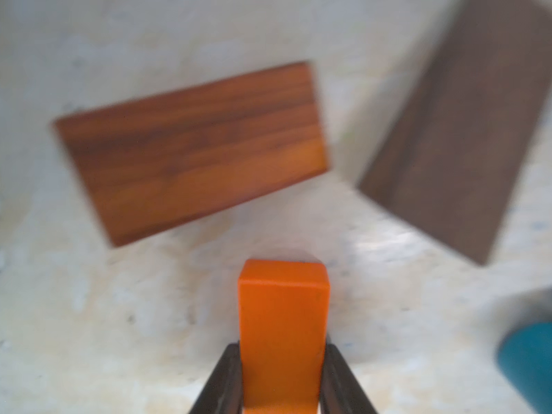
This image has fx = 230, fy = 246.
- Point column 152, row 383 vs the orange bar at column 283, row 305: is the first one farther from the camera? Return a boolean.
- True
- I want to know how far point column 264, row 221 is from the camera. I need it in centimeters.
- I'd estimate 7.6 centimeters.
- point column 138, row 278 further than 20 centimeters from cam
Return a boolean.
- False
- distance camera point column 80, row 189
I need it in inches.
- Maybe 3.0 inches.
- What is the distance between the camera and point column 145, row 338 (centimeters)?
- Depth: 9.1 centimeters.
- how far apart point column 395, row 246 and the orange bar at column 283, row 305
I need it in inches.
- Straight line: 1.6 inches.
